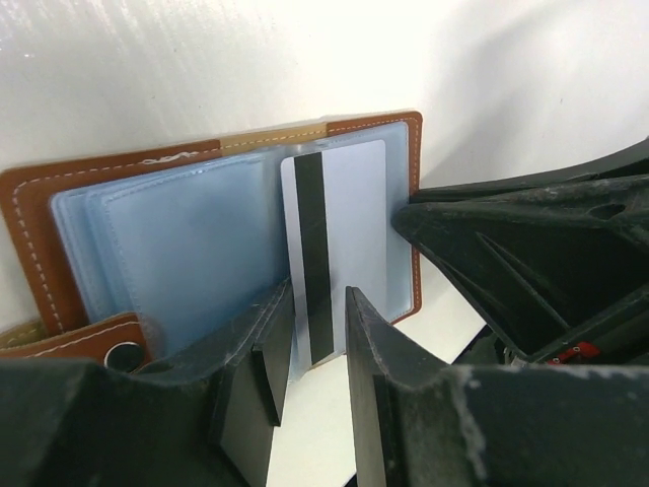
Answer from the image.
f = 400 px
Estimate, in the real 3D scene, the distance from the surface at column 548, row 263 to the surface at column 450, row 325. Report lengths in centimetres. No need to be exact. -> 12
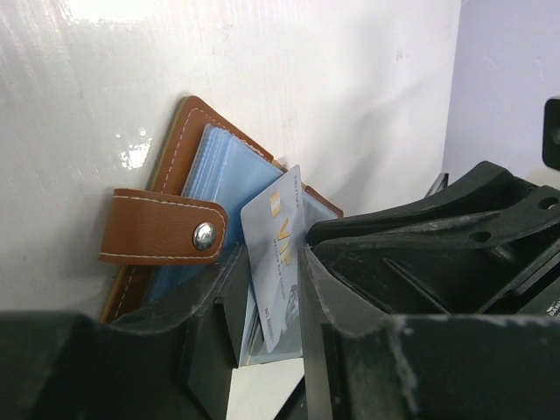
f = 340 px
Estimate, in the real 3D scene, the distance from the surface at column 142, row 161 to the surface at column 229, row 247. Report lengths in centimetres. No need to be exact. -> 5
